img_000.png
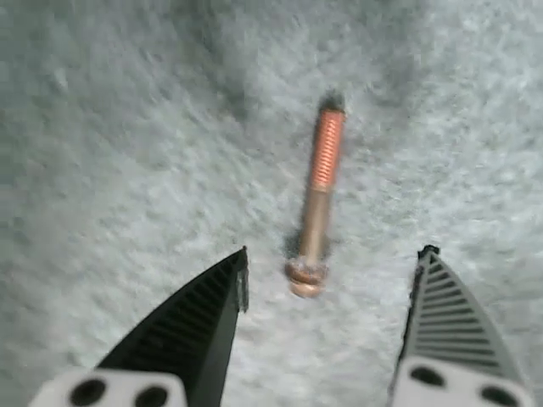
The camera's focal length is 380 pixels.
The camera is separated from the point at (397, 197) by 15 centimetres.
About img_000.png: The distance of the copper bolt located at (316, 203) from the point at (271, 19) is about 7 centimetres.
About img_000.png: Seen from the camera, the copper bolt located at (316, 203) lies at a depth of 15 centimetres.
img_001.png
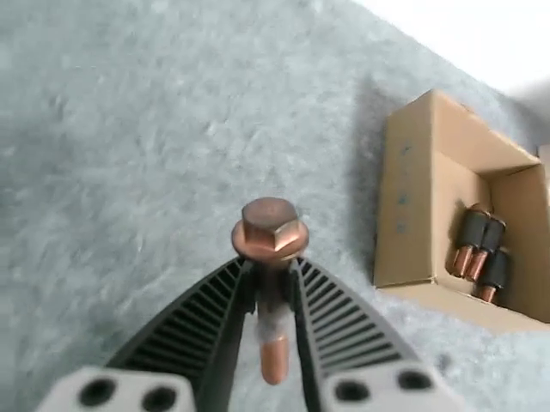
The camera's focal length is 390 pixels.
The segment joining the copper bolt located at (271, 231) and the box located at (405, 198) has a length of 20 centimetres.
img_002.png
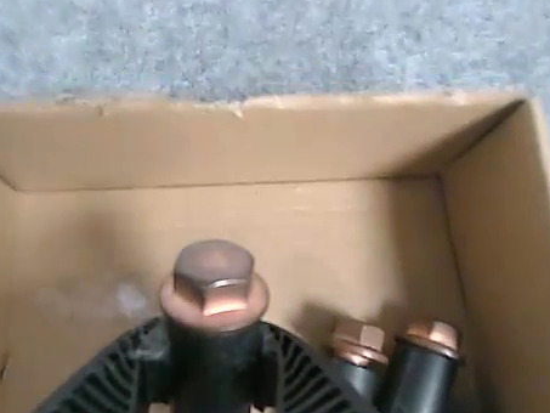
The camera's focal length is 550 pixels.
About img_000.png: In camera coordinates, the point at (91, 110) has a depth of 14 centimetres.
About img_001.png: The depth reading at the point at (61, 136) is 20 centimetres.
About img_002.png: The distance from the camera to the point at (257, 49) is 21 centimetres.
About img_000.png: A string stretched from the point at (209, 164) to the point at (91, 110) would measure 5 centimetres.
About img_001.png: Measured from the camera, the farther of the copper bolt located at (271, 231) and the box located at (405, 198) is the box.
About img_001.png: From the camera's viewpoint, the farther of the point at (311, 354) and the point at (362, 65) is the point at (362, 65).
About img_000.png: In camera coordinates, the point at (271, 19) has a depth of 12 centimetres.
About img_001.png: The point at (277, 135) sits 27 centimetres from the camera.
